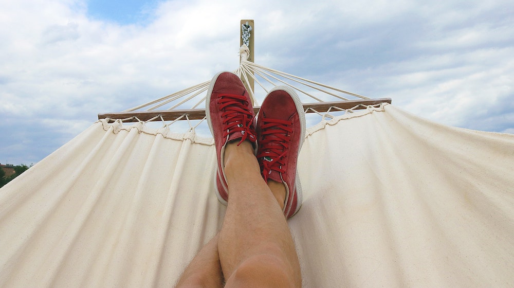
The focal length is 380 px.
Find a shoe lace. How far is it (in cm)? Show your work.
Position in the image: (274, 145)
Edges: (267, 182), (278, 119)
Apparent size = sqrt((278 - 267)^2 + (182 - 119)^2) = 64 px
True size ≈ 13.5 cm
Distance from the camera = focal length * true size / apparent size = 380 * 13.5 / 64 = 80.2 cm
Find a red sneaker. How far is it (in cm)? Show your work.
Position in the image: (228, 120)
Edges: (224, 203), (231, 73)
Apparent size = sqrt((231 - 224)^2 + (203 - 73)^2) = 130 px
True size ≈ 29.7 cm
Distance from the camera = focal length * true size / apparent size = 380 * 29.7 / 130 = 86.8 cm
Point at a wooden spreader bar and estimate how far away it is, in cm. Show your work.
Position in the image: (201, 112)
Edges: (98, 117), (390, 102)
Apparent size = sqrt((390 - 98)^2 + (117 - 102)^2) = 292 px
True size ≈ 92.9 cm
Distance from the camera = focal length * true size / apparent size = 380 * 92.9 / 292 = 120.9 cm
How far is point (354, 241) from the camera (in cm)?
64.1
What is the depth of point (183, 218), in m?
0.763
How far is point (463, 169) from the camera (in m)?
0.693
